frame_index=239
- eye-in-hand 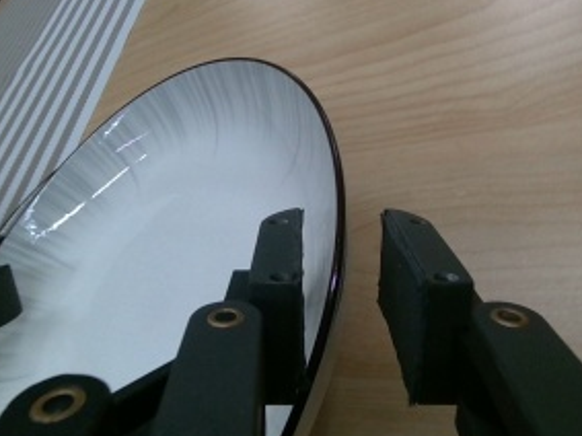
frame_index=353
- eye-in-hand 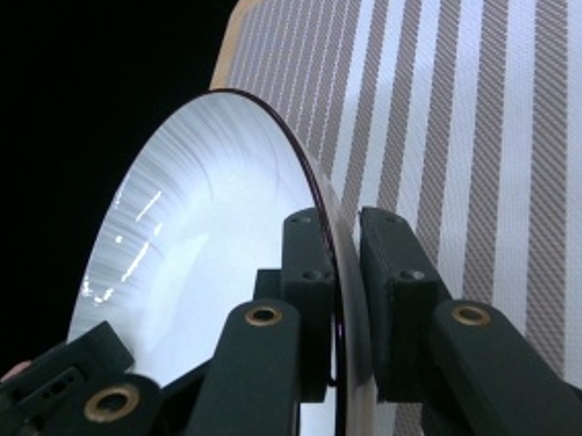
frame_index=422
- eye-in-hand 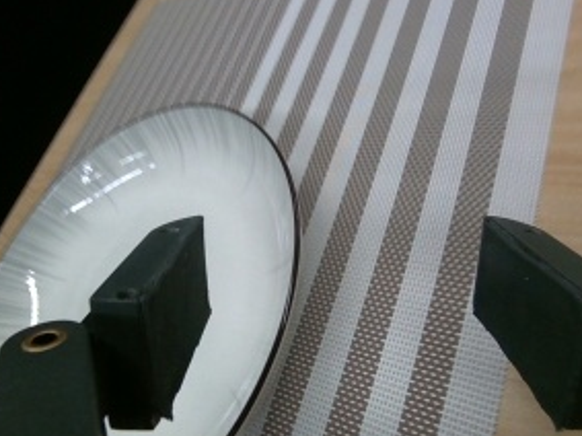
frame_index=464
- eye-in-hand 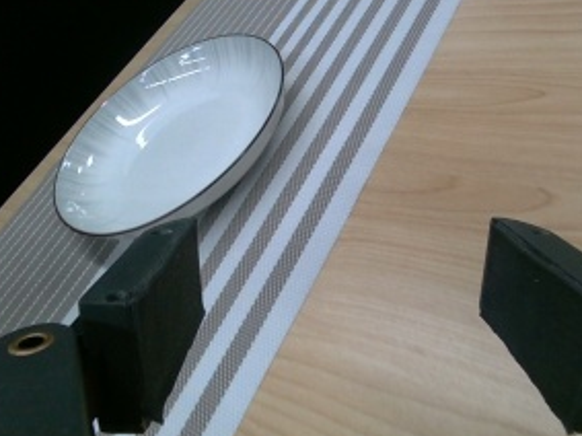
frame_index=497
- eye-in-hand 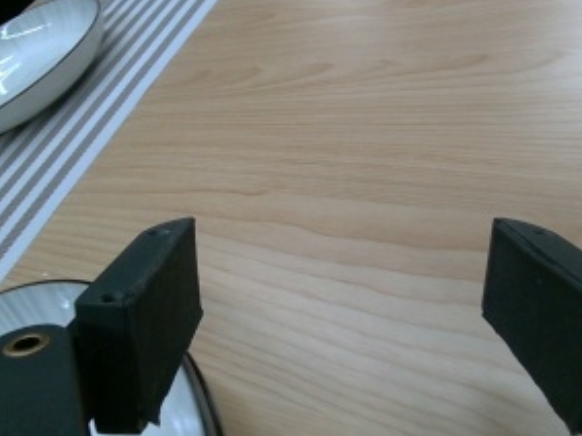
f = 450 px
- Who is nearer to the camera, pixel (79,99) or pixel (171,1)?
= pixel (79,99)
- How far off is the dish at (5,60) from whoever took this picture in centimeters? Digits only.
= 42.7
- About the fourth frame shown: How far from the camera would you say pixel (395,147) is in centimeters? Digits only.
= 24.2
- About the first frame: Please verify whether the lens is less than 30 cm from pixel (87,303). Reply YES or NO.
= YES.
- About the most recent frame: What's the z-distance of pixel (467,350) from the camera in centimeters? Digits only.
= 14.1
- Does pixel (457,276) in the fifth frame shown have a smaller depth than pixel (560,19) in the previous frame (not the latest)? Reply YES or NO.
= YES.
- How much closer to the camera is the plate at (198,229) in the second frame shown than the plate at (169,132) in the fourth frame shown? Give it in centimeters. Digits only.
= 14.9
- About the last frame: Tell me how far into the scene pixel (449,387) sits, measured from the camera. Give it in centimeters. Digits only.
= 13.6
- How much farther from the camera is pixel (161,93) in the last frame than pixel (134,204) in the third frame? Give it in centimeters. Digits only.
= 7.4
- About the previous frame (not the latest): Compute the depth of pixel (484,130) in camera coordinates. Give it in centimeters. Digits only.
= 22.3
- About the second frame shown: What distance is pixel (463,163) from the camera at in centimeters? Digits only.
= 17.5
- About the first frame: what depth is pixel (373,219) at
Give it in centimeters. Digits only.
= 17.3
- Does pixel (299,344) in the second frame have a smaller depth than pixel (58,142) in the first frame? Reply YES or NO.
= YES.
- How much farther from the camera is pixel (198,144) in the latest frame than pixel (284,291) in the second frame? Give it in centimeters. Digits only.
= 18.2
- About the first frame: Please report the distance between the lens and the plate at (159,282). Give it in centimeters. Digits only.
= 19.1
